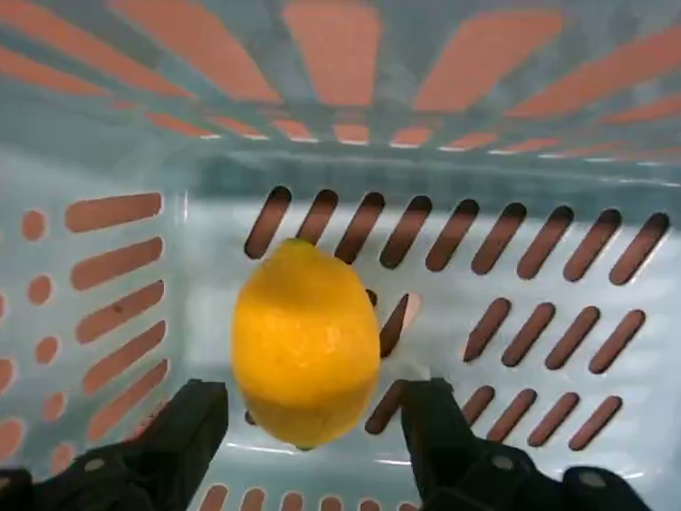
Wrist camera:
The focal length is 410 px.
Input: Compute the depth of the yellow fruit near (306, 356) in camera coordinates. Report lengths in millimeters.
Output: Its depth is about 146 millimeters.
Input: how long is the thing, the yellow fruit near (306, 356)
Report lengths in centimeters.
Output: That's around 8.1 centimeters.
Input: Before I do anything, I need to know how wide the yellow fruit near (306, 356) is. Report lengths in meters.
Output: Maybe 0.056 meters.
